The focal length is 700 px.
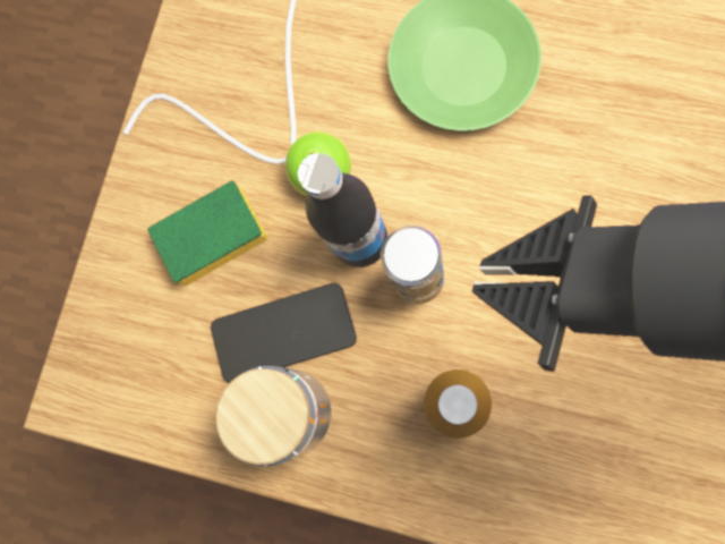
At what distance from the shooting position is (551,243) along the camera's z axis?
1.143 feet

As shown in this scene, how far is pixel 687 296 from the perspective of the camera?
0.269m

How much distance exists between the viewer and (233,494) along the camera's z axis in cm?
163.2

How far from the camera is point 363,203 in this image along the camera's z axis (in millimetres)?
591

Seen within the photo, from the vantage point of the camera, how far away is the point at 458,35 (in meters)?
0.768

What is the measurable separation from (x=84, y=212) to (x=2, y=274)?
0.252 m

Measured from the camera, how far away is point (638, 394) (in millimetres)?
683

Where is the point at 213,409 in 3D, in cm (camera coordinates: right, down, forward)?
(-15.4, 14.2, 73.7)

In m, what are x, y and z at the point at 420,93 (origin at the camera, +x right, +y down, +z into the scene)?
(0.063, -0.193, 0.756)

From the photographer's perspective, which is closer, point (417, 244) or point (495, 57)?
point (417, 244)

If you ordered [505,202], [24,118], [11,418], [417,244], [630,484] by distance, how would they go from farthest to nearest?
[24,118] > [11,418] > [505,202] > [630,484] > [417,244]

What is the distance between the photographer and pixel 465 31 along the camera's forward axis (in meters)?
0.768

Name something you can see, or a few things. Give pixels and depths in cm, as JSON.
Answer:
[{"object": "bottle", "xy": [458, 404], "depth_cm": 55.6}, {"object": "plate", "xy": [465, 61], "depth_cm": 76.2}, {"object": "sponge", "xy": [207, 234], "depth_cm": 73.8}]

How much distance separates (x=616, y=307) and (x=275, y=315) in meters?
0.480

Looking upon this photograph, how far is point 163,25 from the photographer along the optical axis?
820mm

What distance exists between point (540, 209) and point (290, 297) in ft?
0.912

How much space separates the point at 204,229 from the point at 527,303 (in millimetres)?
468

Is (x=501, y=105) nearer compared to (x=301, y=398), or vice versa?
(x=301, y=398)
